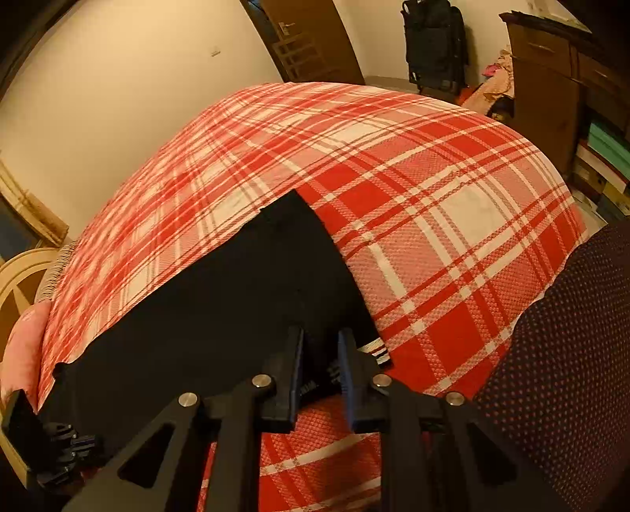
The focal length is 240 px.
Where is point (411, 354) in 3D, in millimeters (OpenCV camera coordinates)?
(52, 47, 123)

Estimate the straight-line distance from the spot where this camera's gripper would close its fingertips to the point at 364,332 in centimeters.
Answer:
2.6

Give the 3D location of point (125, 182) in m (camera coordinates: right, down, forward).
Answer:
(-1.108, -0.506, 0.996)

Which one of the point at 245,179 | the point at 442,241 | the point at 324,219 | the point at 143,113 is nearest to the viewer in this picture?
the point at 442,241

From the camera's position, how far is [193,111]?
1.61m

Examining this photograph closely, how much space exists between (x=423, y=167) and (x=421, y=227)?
0.216 ft

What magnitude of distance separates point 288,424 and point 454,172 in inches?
8.18

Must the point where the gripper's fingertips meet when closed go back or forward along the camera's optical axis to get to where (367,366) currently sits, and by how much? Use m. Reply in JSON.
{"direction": "back", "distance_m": 0.041}

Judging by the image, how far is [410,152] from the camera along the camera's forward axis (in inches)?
7.67

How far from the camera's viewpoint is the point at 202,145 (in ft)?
1.68

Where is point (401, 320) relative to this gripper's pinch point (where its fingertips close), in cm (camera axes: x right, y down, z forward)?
(4.8, -0.8, 0.6)

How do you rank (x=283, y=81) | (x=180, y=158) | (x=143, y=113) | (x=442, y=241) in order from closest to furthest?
(x=442, y=241) → (x=180, y=158) → (x=143, y=113) → (x=283, y=81)

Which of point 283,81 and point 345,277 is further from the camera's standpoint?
point 283,81

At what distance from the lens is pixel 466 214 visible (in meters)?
0.15

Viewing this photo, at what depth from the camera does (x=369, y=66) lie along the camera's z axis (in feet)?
6.12

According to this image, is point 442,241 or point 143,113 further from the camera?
point 143,113

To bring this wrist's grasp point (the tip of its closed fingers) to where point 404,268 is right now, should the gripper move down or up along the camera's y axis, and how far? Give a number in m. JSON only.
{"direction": "up", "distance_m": 0.038}

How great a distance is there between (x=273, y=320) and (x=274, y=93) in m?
0.73

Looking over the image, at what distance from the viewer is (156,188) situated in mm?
467

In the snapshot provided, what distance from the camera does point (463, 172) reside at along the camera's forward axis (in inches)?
6.51

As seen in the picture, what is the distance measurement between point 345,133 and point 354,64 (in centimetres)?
256.8

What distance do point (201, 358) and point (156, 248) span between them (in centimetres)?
21.2

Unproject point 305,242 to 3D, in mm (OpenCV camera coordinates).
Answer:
(-9, -21, 178)

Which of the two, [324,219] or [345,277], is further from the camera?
[324,219]

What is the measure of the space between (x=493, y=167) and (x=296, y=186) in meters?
0.19

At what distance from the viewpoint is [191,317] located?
0.18 m

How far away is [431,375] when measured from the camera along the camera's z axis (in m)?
0.11
